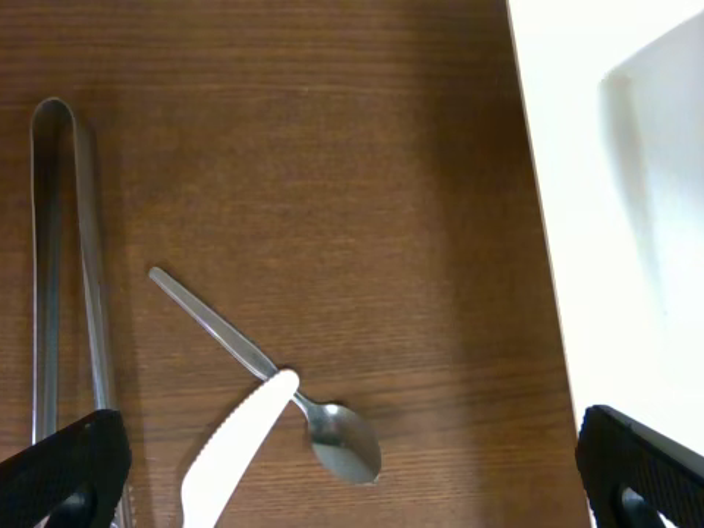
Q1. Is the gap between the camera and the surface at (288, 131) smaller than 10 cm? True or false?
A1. false

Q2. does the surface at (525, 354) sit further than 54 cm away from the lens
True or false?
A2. false

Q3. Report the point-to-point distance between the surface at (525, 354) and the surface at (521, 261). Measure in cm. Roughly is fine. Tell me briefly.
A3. Around 5 cm.

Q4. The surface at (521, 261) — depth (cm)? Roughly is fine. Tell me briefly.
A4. Its depth is about 24 cm.

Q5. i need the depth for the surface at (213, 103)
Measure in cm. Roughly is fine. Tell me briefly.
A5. Roughly 24 cm from the viewpoint.

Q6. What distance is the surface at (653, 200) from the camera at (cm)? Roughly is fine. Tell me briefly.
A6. It's 24 cm away.

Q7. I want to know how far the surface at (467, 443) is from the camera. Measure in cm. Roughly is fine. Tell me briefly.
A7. Roughly 23 cm.

